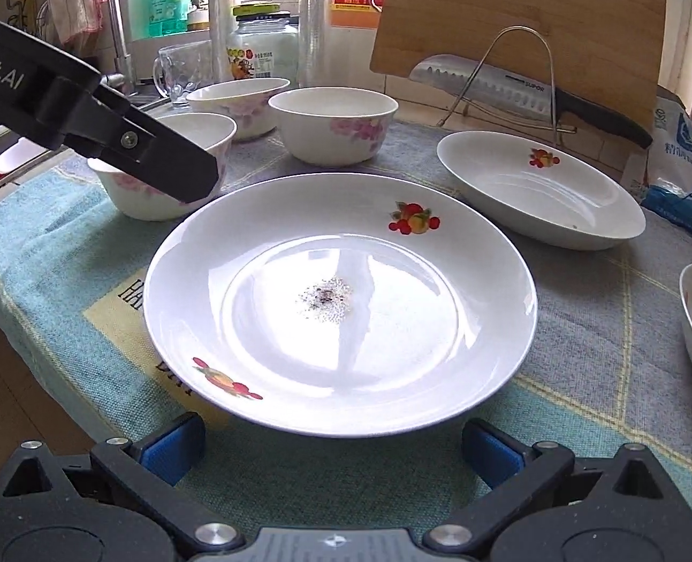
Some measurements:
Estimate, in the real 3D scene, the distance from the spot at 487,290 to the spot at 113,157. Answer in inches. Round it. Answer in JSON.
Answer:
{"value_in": 7}
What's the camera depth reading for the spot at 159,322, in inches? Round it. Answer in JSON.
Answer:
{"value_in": 6}
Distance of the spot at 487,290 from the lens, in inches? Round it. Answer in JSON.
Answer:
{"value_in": 8}
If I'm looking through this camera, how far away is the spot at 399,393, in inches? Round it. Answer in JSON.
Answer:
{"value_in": 6}
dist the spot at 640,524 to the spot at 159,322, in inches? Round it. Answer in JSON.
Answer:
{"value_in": 7}
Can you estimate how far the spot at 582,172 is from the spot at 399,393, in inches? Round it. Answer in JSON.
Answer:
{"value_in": 12}
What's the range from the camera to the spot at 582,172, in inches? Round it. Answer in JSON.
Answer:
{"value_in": 13}
